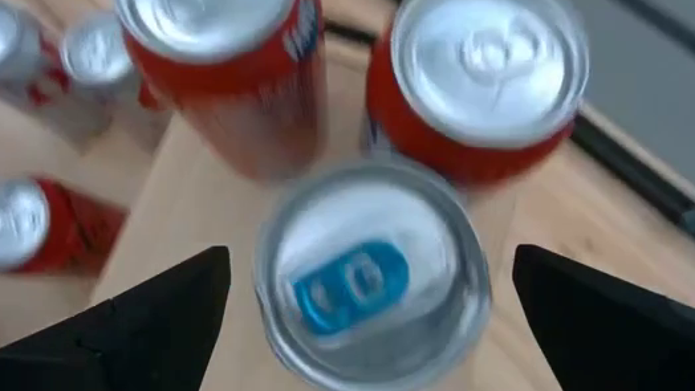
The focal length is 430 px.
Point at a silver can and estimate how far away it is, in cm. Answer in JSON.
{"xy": [373, 277], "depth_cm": 11.7}
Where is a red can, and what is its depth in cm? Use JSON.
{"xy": [37, 228], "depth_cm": 25.5}
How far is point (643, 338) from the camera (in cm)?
6.8
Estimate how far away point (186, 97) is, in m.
0.13
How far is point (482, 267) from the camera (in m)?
0.12
